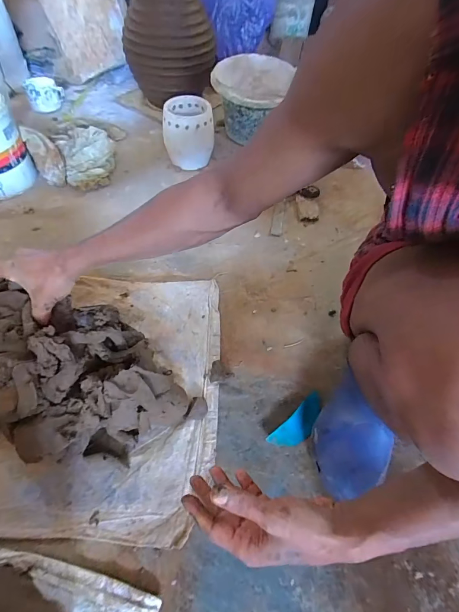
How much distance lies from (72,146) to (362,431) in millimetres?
952

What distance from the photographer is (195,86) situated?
1.093 m

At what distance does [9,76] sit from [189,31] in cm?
70.1

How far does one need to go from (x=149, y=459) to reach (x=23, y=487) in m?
0.182

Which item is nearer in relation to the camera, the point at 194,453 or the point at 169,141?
the point at 194,453

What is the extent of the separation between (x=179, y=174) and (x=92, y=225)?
27.6 cm

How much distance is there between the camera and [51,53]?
4.277 feet

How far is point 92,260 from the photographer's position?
471 mm

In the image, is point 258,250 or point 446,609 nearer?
point 446,609

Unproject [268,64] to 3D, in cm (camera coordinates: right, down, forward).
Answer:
(11.4, -70.9, 99.4)

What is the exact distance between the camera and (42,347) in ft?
1.445

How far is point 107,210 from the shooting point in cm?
85.9

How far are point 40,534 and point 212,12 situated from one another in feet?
4.635

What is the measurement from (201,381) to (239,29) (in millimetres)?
1184

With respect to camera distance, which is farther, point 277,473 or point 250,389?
point 250,389

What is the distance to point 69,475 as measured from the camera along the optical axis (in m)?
0.504

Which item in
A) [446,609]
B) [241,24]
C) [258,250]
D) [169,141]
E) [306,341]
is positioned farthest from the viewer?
[241,24]

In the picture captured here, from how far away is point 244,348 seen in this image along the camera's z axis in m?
0.639

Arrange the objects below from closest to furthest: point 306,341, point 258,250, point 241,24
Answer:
point 306,341
point 258,250
point 241,24

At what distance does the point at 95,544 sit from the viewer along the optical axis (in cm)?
45.6

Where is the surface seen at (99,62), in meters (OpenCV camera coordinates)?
(-0.451, -0.847, 1.179)

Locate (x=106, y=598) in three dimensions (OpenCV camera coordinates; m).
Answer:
(-0.153, 0.364, 0.422)

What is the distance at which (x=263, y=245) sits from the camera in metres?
0.777
